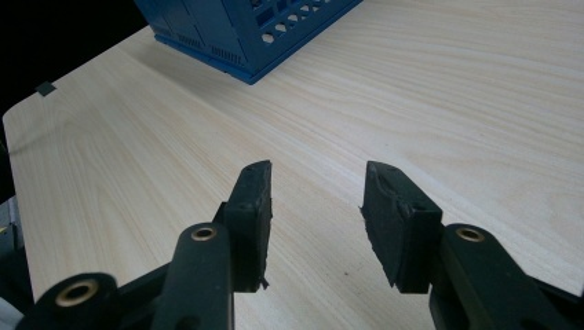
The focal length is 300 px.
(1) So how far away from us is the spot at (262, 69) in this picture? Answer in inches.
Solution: 11.8 in
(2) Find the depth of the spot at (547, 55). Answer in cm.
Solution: 21.9 cm
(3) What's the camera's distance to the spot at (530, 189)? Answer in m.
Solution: 0.161 m
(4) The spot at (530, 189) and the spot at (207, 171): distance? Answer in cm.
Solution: 21.1 cm
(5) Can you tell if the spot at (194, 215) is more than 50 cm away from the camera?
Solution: nope
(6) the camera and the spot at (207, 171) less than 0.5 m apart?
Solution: yep
